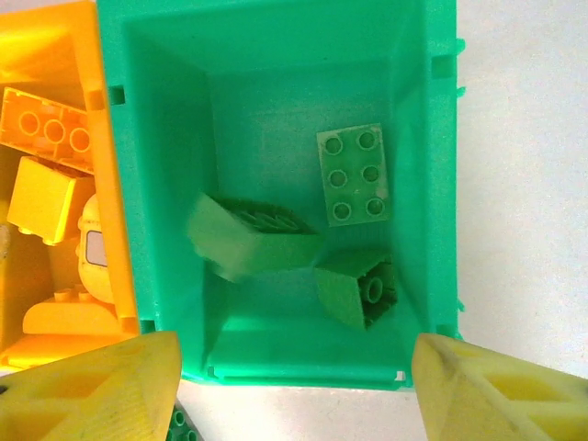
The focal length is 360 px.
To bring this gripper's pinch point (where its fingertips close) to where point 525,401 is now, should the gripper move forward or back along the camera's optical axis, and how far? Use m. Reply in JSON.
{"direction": "back", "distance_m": 0.034}

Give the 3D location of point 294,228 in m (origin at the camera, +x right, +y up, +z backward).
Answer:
(0.001, -0.004, -0.175)

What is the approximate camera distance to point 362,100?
188 mm

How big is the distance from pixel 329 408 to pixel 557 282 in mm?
150

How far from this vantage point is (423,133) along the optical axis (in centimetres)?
12.0

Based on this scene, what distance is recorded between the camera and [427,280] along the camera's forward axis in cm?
12.6

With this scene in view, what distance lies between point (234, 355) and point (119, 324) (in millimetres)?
61

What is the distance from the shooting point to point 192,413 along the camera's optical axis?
0.797 feet

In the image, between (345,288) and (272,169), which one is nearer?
(345,288)

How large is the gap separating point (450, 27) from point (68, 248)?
0.787 feet

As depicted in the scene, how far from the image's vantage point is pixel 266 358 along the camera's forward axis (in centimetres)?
17.9

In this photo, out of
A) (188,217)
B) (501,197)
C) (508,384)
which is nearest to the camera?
(508,384)

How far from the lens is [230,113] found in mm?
201

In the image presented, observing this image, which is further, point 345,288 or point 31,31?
point 345,288

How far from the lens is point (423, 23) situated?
11.3 centimetres

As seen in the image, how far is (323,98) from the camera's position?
0.628 feet

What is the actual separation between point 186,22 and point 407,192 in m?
0.11

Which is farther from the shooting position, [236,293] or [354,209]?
[236,293]

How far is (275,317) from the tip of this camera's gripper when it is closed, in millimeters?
126

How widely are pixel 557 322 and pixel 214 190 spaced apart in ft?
0.66

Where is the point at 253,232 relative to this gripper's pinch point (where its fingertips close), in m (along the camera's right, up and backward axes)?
(-0.016, 0.029, -0.042)

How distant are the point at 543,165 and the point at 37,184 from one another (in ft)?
0.87

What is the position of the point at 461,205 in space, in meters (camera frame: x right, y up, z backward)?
(0.091, 0.008, -0.192)

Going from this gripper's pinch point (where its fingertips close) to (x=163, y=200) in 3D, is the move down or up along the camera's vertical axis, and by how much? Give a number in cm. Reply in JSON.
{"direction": "up", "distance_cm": 4.2}

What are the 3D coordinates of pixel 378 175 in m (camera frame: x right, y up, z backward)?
(0.042, 0.022, -0.175)

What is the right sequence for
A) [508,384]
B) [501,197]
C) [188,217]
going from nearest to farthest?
[508,384], [188,217], [501,197]

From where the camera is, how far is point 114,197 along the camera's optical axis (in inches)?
5.44
